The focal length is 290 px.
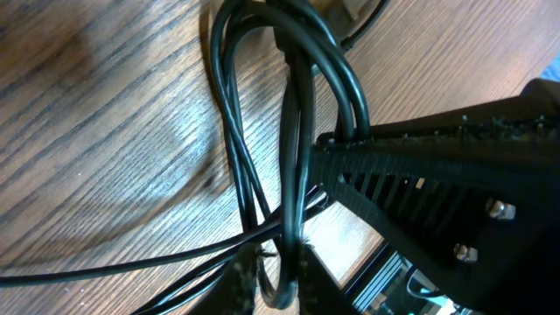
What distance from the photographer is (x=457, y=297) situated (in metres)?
0.098

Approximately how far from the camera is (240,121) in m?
0.141

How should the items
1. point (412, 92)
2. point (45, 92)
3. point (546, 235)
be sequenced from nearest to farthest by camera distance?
point (546, 235) → point (45, 92) → point (412, 92)

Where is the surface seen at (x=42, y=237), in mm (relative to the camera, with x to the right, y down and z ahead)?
(-99, 33, 117)

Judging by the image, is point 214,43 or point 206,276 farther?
point 206,276

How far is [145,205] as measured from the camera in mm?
138

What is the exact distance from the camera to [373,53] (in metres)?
0.185

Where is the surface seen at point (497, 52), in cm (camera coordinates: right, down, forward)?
(23.2, -11.3, 30.2)

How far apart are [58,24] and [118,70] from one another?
2.1 centimetres

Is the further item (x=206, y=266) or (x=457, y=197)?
(x=206, y=266)

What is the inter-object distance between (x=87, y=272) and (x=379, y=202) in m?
0.137

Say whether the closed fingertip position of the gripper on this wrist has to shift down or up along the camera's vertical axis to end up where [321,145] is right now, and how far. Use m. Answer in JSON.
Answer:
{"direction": "up", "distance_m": 0.038}

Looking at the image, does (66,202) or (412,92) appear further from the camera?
(412,92)

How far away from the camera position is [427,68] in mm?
233

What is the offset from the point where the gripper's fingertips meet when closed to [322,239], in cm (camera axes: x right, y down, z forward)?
(3.8, 4.0, 16.4)

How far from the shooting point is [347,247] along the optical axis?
29.8 cm

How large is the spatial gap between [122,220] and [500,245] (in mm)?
151

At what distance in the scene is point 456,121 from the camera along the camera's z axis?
0.322 ft

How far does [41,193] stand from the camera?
0.359ft

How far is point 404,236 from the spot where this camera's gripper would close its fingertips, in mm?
47

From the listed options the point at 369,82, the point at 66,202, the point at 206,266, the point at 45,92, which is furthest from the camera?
the point at 369,82

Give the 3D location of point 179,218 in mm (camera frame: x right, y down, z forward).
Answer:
(-55, 33, 154)

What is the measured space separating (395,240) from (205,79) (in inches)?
4.08

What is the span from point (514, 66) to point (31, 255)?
1.596ft

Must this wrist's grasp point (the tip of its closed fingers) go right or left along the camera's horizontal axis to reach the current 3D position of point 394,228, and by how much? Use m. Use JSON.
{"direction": "right", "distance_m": 0.042}

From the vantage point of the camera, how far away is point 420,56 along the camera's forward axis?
22.0 centimetres

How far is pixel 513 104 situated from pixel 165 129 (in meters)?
0.136
